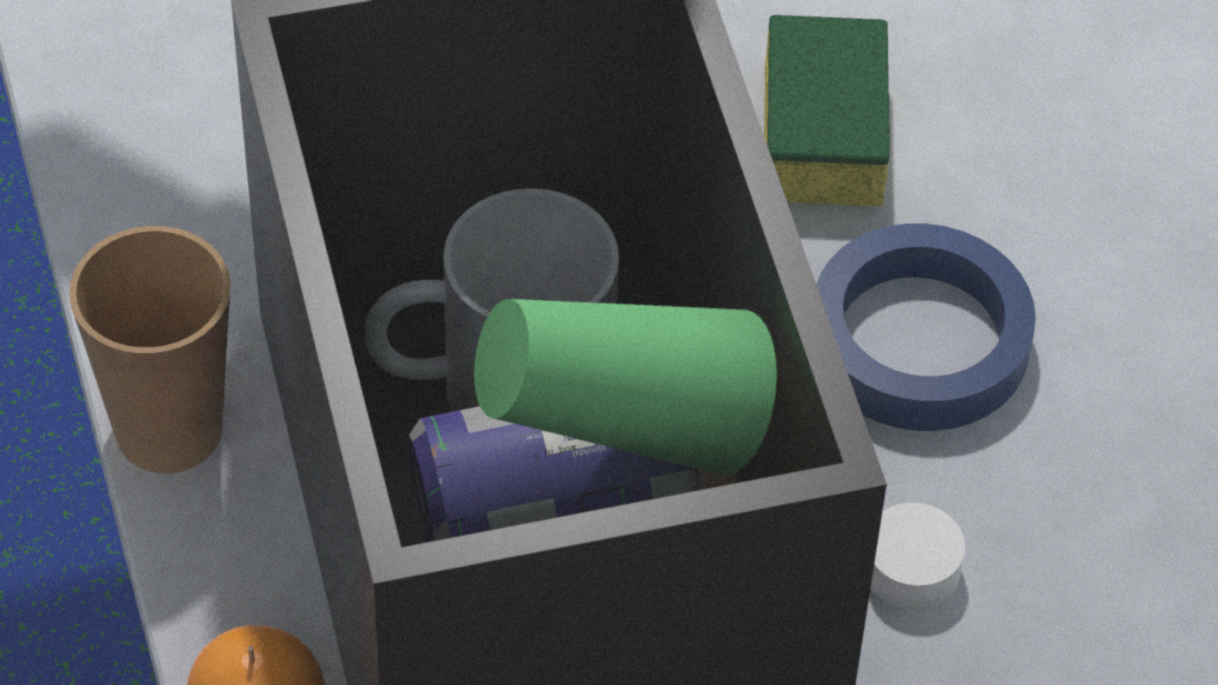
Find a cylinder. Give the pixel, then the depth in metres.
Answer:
(917, 556), 1.560 metres

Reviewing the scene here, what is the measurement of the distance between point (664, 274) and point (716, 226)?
144mm

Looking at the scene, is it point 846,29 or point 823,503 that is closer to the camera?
point 823,503

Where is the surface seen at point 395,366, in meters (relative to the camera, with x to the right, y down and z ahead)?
(-0.097, 0.011, 1.595)

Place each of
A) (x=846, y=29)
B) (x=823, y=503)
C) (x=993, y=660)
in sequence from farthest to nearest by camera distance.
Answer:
(x=846, y=29) > (x=993, y=660) > (x=823, y=503)

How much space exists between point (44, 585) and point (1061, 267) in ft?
2.79

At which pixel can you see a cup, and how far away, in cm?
(151,310), 158.7 cm

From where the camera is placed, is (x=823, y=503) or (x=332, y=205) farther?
(x=332, y=205)

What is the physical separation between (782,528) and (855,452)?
1.60 inches

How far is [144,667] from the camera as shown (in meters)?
2.24

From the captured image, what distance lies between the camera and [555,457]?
57.03 inches

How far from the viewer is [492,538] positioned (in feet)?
4.34

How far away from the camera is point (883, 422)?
1.63m

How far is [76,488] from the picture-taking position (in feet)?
7.61

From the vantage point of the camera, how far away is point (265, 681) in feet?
4.84

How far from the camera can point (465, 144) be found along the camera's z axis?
157.4 cm

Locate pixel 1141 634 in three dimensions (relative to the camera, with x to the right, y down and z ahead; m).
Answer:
(0.237, 0.130, 1.563)

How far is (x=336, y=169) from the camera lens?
5.138 ft

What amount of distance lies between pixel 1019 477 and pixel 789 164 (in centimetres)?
19.2
